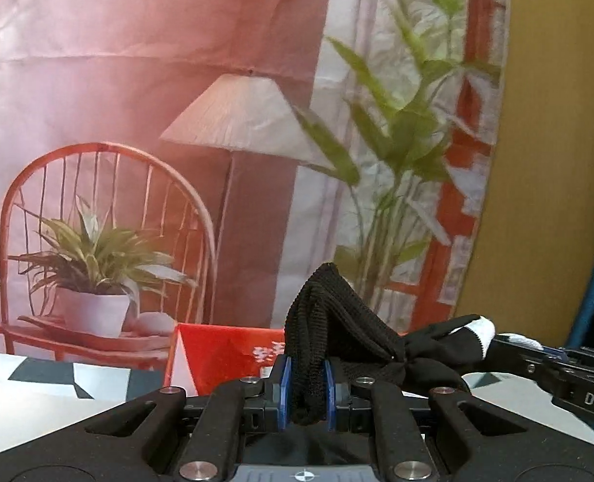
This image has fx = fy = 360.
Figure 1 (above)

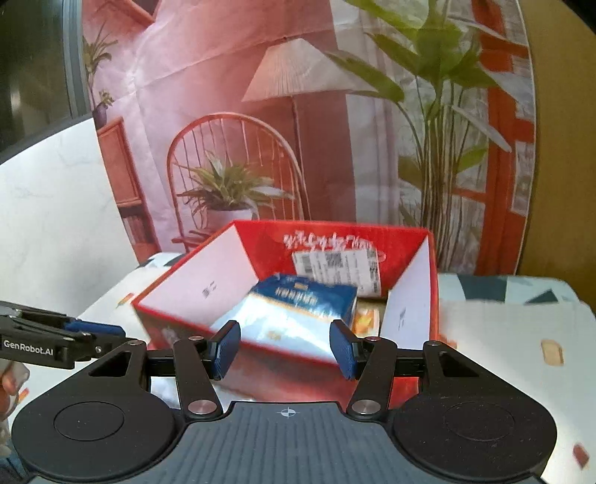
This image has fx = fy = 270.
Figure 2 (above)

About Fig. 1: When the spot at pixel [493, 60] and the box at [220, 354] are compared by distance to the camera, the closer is the box at [220, 354].
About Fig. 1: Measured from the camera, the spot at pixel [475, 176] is sixty-three centimetres away.
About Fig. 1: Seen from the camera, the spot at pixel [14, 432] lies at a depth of twenty-seven centimetres.
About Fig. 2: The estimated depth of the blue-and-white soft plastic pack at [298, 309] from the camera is thirty-three centimetres.
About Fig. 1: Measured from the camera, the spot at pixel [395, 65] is fifty-five centimetres away.
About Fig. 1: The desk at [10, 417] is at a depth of twenty-nine centimetres.
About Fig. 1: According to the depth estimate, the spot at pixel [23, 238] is forty-eight centimetres from the camera.
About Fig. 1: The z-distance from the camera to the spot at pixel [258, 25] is forty-nine centimetres.
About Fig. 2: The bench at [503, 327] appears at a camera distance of thirty centimetres.
